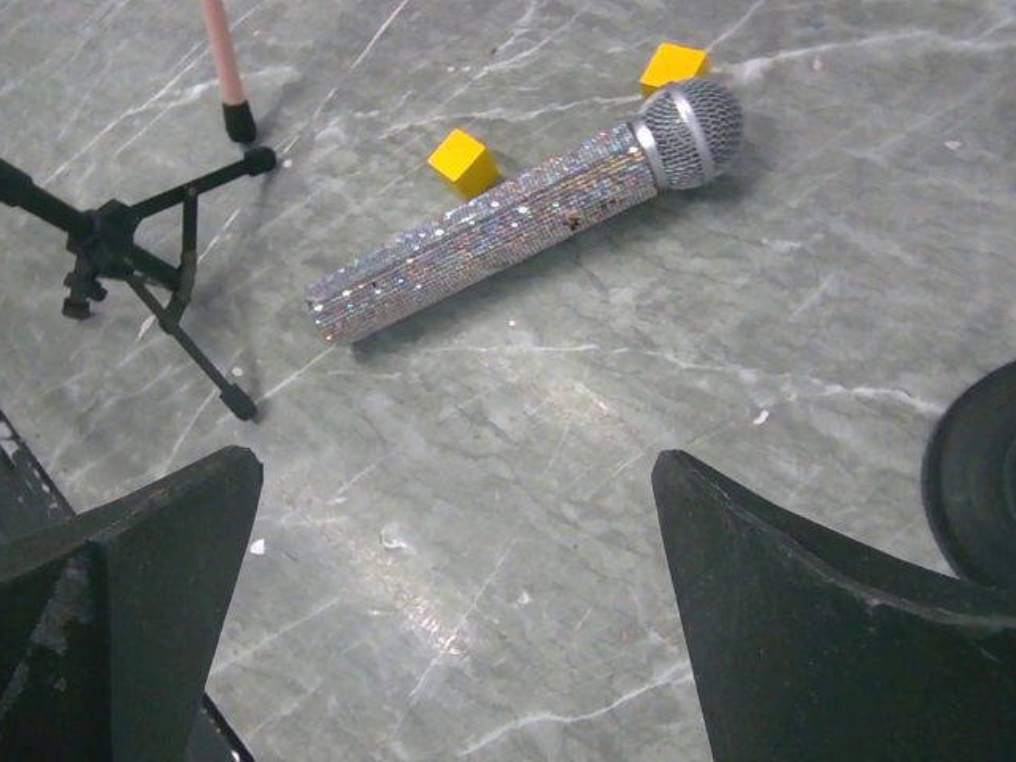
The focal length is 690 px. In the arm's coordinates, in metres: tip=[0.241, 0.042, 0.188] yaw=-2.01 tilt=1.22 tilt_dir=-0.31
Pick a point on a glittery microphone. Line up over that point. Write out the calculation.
Glittery microphone: pixel (669, 151)
Going straight down, the gripper lands at: (603, 541)
Error right in the picture ≈ 0.048 m
Error up in the picture ≈ 0.168 m
Picture right, in the arm's axes = (cos(yaw), sin(yaw)) = (cos(-2.01), sin(-2.01)) = (-0.425, -0.905)
Picture up, in the arm's axes = (-sin(yaw), cos(yaw)) = (0.905, -0.425)
Move = error right × picture right + error up × picture up = 0.048 × (-0.425, -0.905) + 0.168 × (0.905, -0.425) = (0.132, -0.115) m
Goal = tip + move = (0.241, 0.042) + (0.132, -0.115) = (0.373, -0.073) m
Length of the move = √(0.132² + (-0.115)²) = 0.175 m
Already lined up (within 0.02 m)? 0.175 ≥ 0.02, so no
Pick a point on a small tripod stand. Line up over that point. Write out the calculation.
Small tripod stand: pixel (111, 257)
Going straight down, the gripper lands at: (603, 541)
Error right in the picture ≈ -0.243 m
Error up in the picture ≈ 0.150 m
Picture right, in the arm's axes = (cos(yaw), sin(yaw)) = (cos(-2.01), sin(-2.01)) = (-0.425, -0.905)
Picture up, in the arm's axes = (-sin(yaw), cos(yaw)) = (0.905, -0.425)
Move = error right × picture right + error up × picture up = -0.243 × (-0.425, -0.905) + 0.150 × (0.905, -0.425) = (0.239, 0.156) m
Goal = tip + move = (0.241, 0.042) + (0.239, 0.156) = (0.480, 0.198) m
Length of the move = √(0.239² + 0.156²) = 0.285 m
Already lined up (within 0.02 m)? 0.285 ≥ 0.02, so no
